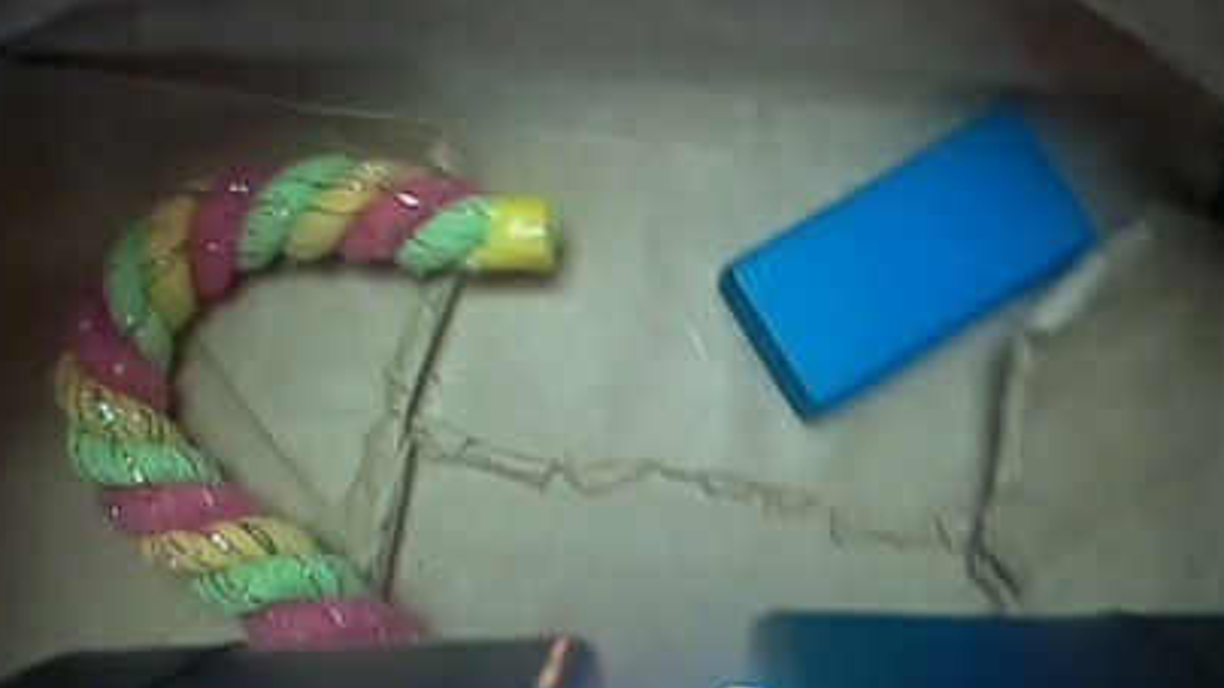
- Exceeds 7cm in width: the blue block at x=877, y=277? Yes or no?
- no
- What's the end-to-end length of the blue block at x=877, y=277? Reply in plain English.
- Approximately 6.1cm.
